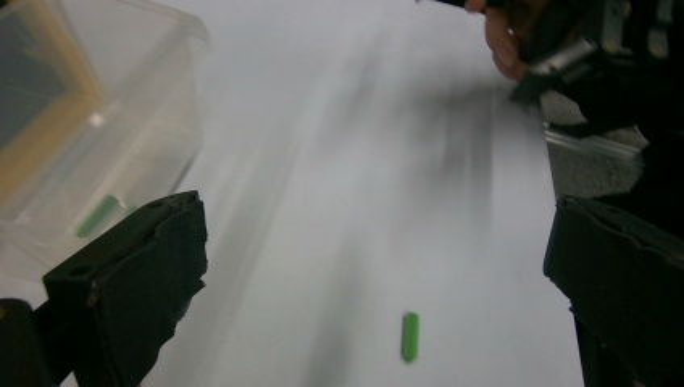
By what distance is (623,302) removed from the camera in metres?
0.066

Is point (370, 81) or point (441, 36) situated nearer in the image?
point (370, 81)

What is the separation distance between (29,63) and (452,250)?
25.1 cm

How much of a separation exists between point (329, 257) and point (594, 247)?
0.154 meters

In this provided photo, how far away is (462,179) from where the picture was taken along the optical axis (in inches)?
10.34

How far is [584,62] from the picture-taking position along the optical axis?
0.557 ft

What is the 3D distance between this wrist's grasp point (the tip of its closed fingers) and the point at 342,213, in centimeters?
12.0

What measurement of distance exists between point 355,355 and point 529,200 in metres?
0.174

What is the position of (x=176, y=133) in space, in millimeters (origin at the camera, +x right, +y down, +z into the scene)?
(-91, -34, 195)

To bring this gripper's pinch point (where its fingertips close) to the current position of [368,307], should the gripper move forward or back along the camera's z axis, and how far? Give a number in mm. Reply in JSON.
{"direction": "forward", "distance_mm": 87}

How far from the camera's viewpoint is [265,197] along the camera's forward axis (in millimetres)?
230

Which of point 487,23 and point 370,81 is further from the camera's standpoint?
point 370,81

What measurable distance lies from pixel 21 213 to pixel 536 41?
0.303 metres

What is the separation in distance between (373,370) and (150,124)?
16.4 centimetres

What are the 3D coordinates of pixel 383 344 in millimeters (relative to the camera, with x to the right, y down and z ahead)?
(23, 82, 189)

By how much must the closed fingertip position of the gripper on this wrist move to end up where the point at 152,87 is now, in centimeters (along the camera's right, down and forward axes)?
(-8.6, -4.9, 2.7)

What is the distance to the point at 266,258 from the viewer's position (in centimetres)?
20.6

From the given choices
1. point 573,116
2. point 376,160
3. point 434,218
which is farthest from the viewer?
point 573,116

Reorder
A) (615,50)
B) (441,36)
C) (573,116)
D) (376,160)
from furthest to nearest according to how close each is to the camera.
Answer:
1. (573,116)
2. (441,36)
3. (376,160)
4. (615,50)

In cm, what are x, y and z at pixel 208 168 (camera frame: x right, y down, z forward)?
(-8.9, -1.7, 23.5)

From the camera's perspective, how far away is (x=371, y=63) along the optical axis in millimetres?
326

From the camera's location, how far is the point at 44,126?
7.44 inches

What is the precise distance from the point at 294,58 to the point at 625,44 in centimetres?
23.6

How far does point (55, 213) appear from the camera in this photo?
0.108 metres

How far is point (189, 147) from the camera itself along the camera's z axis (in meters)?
0.223

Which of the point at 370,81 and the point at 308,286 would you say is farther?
the point at 370,81

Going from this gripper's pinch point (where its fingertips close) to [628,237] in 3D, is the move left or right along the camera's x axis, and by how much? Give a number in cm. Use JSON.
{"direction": "right", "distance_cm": 4.5}
